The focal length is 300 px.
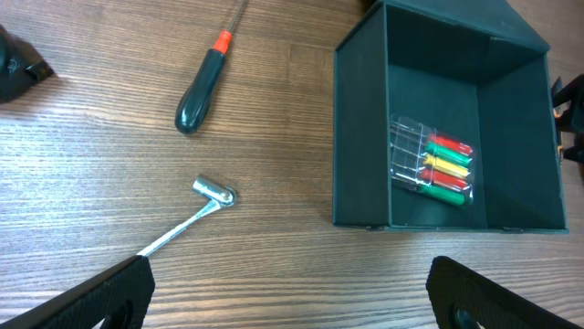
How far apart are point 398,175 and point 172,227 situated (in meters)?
0.210

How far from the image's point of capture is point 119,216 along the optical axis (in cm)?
22.0

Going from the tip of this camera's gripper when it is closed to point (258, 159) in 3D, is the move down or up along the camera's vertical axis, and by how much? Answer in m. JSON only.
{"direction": "up", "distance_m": 0.039}

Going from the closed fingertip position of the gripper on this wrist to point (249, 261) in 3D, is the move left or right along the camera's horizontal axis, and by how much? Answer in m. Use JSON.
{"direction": "left", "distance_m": 0.035}

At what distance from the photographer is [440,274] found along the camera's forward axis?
8.9 centimetres

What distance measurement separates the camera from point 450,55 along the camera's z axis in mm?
310

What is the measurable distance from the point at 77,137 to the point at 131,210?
0.222ft

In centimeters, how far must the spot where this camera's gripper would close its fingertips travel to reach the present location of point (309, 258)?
17.5

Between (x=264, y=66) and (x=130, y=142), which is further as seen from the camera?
(x=264, y=66)

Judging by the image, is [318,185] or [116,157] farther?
[318,185]

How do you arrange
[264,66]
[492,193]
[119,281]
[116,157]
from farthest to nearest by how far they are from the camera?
[492,193]
[264,66]
[116,157]
[119,281]

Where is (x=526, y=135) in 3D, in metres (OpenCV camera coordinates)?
(0.243, -0.031, 0.304)

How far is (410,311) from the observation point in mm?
288

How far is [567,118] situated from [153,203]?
420mm

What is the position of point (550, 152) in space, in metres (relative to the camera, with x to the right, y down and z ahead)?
(0.249, -0.013, 0.282)

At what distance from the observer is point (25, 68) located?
7.69 inches

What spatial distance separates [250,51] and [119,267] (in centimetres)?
23.7

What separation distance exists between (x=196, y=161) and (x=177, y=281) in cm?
9.4

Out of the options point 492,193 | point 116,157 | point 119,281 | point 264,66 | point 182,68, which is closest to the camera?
point 119,281

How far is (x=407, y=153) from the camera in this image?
298 mm

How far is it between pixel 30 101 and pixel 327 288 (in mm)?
275

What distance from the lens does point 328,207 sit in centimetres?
27.7

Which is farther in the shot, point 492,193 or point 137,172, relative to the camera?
point 492,193

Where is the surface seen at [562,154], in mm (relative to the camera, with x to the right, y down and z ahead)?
(371, -15, 403)

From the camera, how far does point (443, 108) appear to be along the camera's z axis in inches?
13.46

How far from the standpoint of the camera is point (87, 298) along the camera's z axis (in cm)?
6.6

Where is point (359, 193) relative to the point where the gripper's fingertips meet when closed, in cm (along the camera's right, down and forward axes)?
(5.6, -1.1, 15.0)
